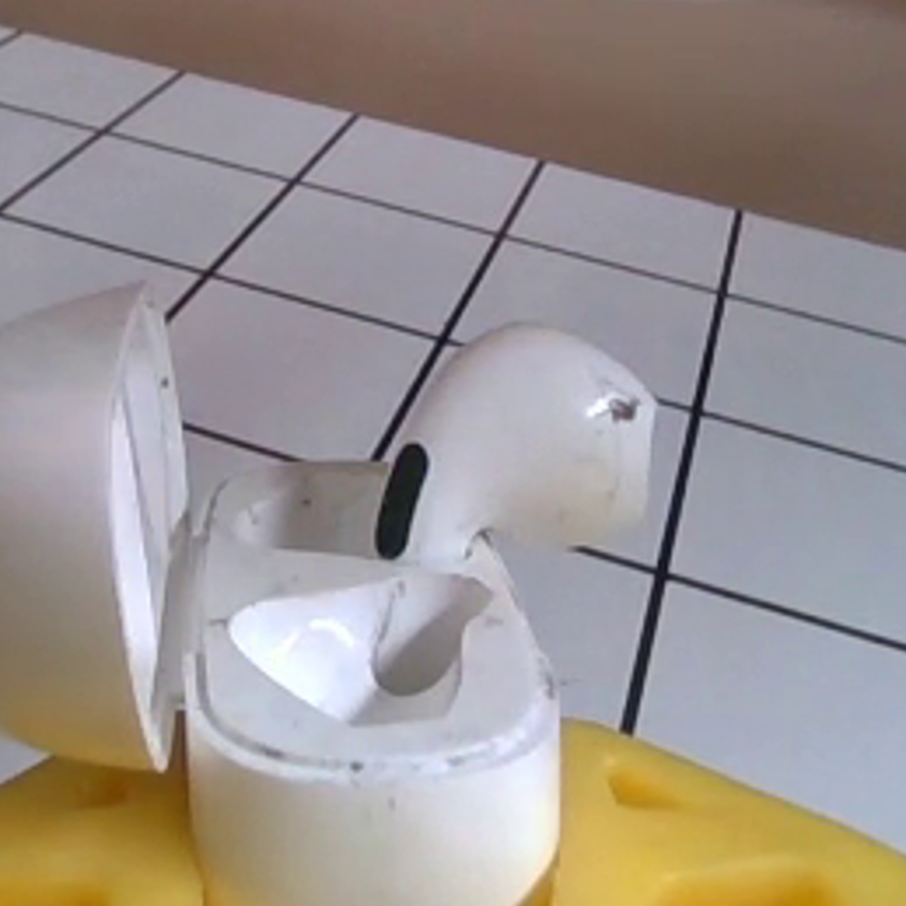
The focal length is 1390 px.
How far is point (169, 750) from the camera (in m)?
0.076
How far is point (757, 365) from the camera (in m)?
0.556
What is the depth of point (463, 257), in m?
0.605
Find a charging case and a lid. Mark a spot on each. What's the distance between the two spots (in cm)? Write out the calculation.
Charging case: pixel (362, 704), depth ≈ 7.8 cm
Lid: pixel (29, 466), depth ≈ 7.3 cm
Difference in the image plane ≈ 2.2 cm
Depth difference = 7.8 - 7.3 = 0.5 cm
Straight-line distance = √(difference in the image plane² + depth difference²) = √(2.2² + 0.5²) = 2.3 cm
